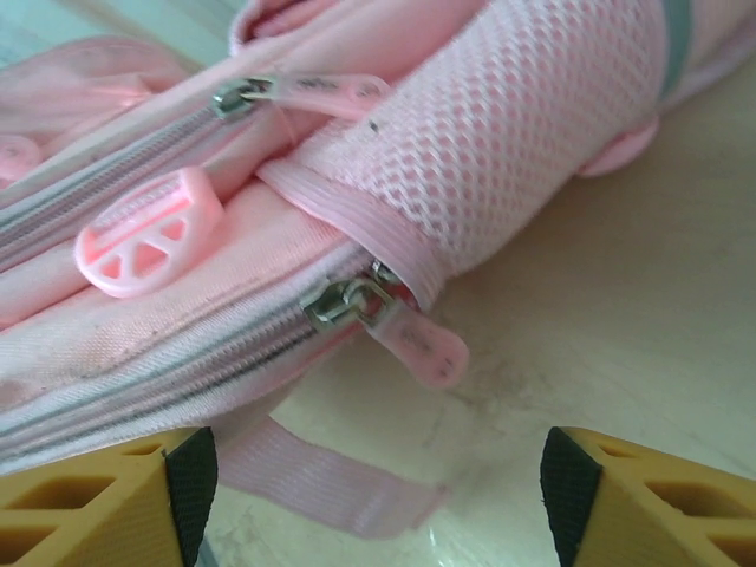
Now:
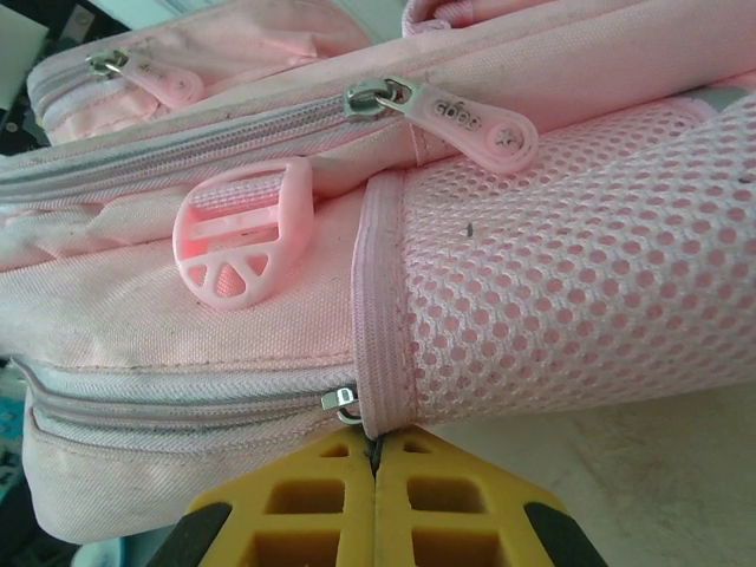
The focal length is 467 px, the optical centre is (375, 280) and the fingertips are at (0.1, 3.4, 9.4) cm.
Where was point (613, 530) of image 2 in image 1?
[491, 435]
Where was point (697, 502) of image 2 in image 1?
[540, 375]
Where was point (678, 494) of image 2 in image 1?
[526, 376]
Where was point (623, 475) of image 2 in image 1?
[484, 387]
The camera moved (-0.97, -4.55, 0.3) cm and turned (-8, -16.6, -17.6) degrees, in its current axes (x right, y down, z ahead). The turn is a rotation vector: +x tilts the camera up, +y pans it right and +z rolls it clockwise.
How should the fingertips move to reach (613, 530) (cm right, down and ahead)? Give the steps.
In image 1: (491, 435)
Lens distortion: small
With the camera's turn undone = (491, 435) rotated by (8, 16.6, 17.6) degrees = (591, 429)
Disparity in y = 429 − 530 = -101 px
Pixels from centre = 429 − 280 = 149 px
Depth = (focal length × move down − pixels from centre × move ahead) ÷ disparity = (467 × (-4.55) − 149 × 0.3) ÷ (-101) = (-2124.85 − 44.7) ÷ (-101) = -2169.55 ÷ (-101) = 21.5 cm
Right of the camera ≈ 11.2 cm
Down from the camera ≈ 11.7 cm
Offset = (right, down, depth) − fingertips = (11.2, 11.7, 21.5) − (0.1, 3.4, 9.4) = (11.1, 8.3, 12.1) cm
Between the fingers? no
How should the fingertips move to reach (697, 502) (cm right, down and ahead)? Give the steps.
In image 1: (540, 375)
Lens distortion: small
With the camera's turn undone = (540, 375) rotated by (8, 16.6, 17.6) degrees = (671, 391)
Disparity in y = 391 − 502 = -111 px
Pixels from centre = 391 − 280 = 111 px
Depth = (focal length × move down − pixels from centre × move ahead) ÷ disparity = (467 × (-4.55) − 111 × 0.3) ÷ (-111) = (-2124.85 − 33.3) ÷ (-111) = -2158.15 ÷ (-111) = 19.4 cm
Right of the camera ≈ 13.6 cm
Down from the camera ≈ 9.3 cm
Offset = (right, down, depth) − fingertips = (13.6, 9.3, 19.4) − (0.1, 3.4, 9.4) = (13.5, 5.9, 10.0) cm
Between the fingers? no
